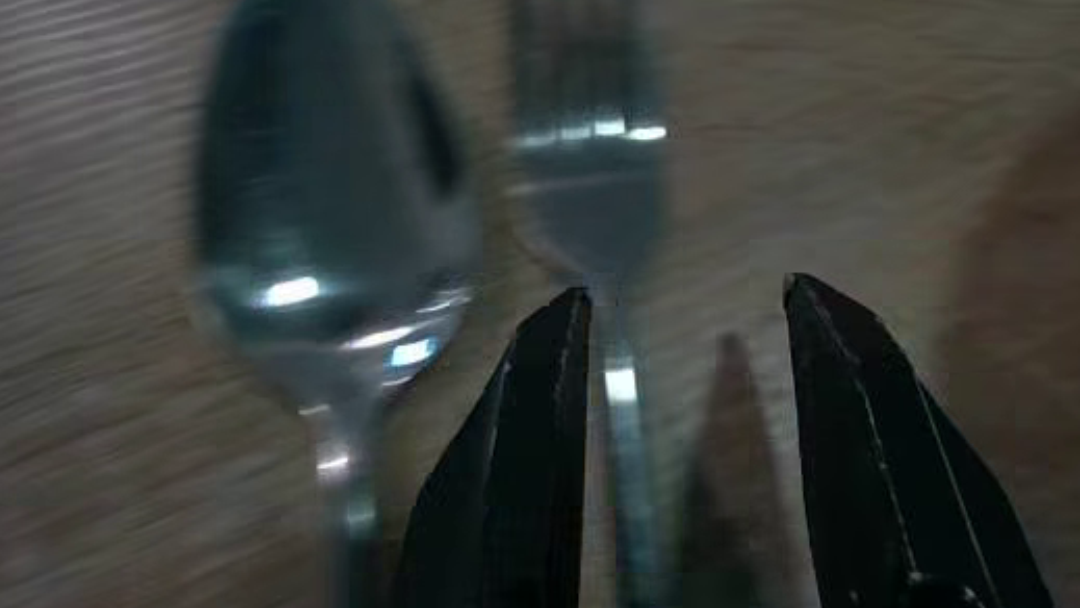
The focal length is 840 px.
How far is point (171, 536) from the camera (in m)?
0.104
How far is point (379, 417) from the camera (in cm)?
11.0
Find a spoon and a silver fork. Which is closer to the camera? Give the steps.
Spoon: at (336, 207), depth: about 10.5 cm
Silver fork: at (589, 128), depth: about 12.8 cm
Depths: 10.5 < 12.8
Closer: spoon
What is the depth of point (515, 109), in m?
0.129
